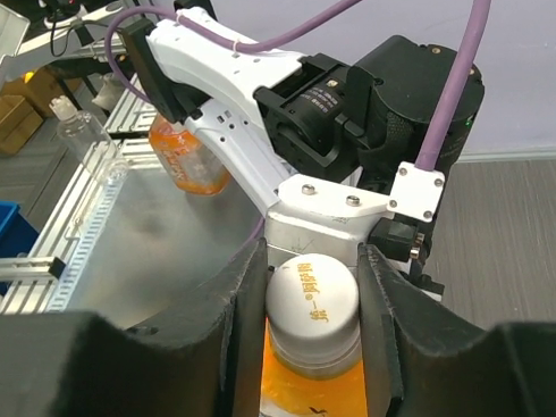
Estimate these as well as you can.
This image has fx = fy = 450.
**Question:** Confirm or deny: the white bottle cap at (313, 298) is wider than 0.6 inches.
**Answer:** Yes

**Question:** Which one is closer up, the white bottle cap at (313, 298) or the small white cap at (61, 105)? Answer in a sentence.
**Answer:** From the camera's viewpoint, the closer of the white bottle cap at (313, 298) and the small white cap at (61, 105) is the white bottle cap.

